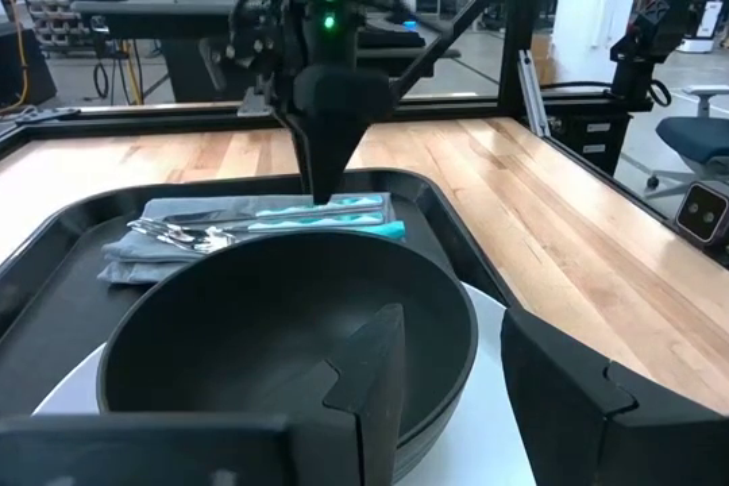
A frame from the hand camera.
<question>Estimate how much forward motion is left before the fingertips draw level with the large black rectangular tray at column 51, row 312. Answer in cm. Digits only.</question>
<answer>18.8</answer>
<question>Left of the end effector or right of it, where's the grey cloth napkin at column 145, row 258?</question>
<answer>left</answer>
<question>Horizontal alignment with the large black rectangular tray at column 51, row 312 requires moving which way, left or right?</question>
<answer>left</answer>
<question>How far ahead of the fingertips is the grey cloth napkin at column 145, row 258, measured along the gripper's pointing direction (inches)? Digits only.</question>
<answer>8.8</answer>
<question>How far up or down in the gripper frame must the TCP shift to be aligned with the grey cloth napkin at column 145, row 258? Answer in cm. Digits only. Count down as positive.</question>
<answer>7.1</answer>
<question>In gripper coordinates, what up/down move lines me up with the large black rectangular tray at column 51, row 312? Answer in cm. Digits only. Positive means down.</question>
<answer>10.0</answer>
